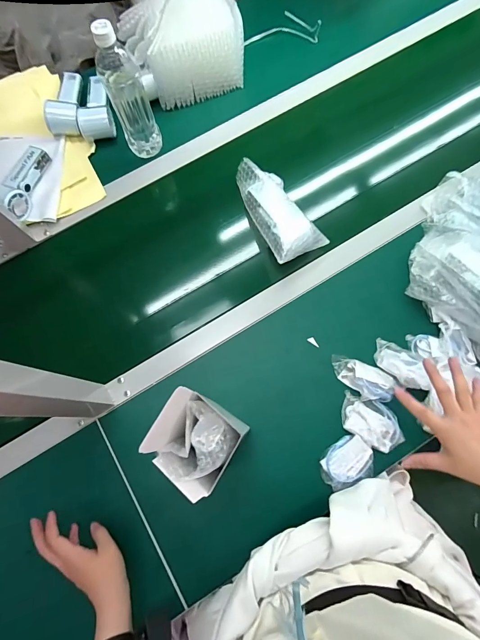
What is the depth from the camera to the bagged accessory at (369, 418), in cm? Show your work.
Edges: (344, 399), (404, 441)
Physical span across the line of sight ~ 11.2 cm
Span in the image = sqrt((404 - 344)**2 + (441 - 399)**2) = 73 px
Focal length ~ 340 px
Distance = focal length * physical span / span in the image = 340 * 11.2 / 73 = 52.2 cm
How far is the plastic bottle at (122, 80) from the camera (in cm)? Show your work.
Edges: (95, 20), (155, 156)
Physical span across the line of sight ~ 25.5 cm
Span in the image = sqrt((155 - 95)**2 + (156 - 20)**2) = 149 px
Distance = focal length * physical span / span in the image = 340 * 25.5 / 149 = 58.2 cm
